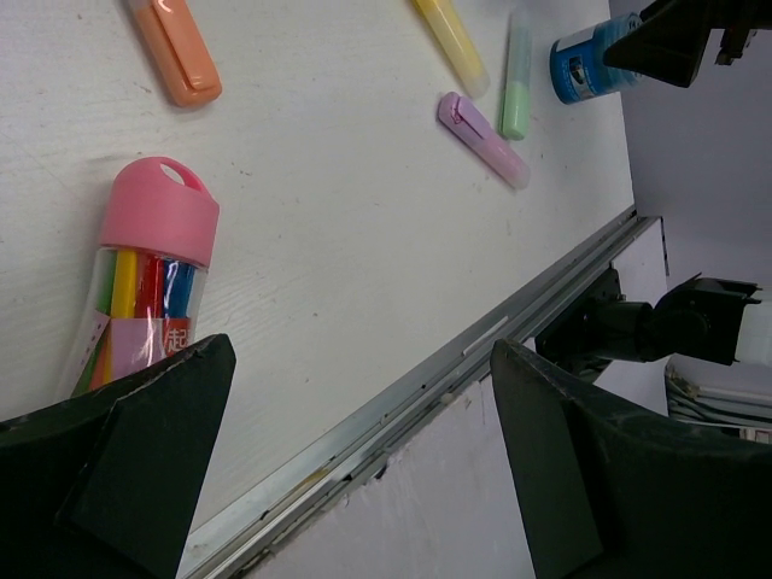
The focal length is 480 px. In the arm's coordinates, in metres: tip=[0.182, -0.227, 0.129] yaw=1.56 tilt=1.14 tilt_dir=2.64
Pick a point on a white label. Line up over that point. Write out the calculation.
White label: pixel (585, 35)
Spot straight below the gripper: (200, 335)
Gap right in the image ≈ 0.341 m
Gap up in the image ≈ 0.274 m
Image right, in the arm's axes = (cos(yaw), sin(yaw)) = (cos(1.56), sin(1.56)) = (0.011, 1.000)
Image up, in the arm's axes = (-sin(yaw), cos(yaw)) = (-1.000, 0.011)
Move = gap right · image right + gap up · image up = 0.341 · (0.011, 1.000) + 0.274 · (-1.000, 0.011) = (-0.270, 0.344) m
New position = tip + move = (0.182, -0.227) + (-0.270, 0.344) = (-0.088, 0.117) m
Distance to move = √((-0.270)² + 0.344²) = 0.437 m
Lined up before the move (within 0.02 m)? 0.437 ≥ 0.02, so no
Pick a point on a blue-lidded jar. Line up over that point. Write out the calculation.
Blue-lidded jar: pixel (580, 72)
Spot straight below the gripper: (200, 335)
Gap right in the image ≈ 0.344 m
Gap up in the image ≈ 0.241 m
Image right, in the arm's axes = (cos(yaw), sin(yaw)) = (cos(1.56), sin(1.56)) = (0.011, 1.000)
Image up, in the arm's axes = (-sin(yaw), cos(yaw)) = (-1.000, 0.011)
Move = gap right · image right + gap up · image up = 0.344 · (0.011, 1.000) + 0.241 · (-1.000, 0.011) = (-0.237, 0.347) m
New position = tip + move = (0.182, -0.227) + (-0.237, 0.347) = (-0.055, 0.120) m
Distance to move = √((-0.237)² + 0.347²) = 0.420 m
Lined up before the move (within 0.02 m)? 0.420 ≥ 0.02, so no
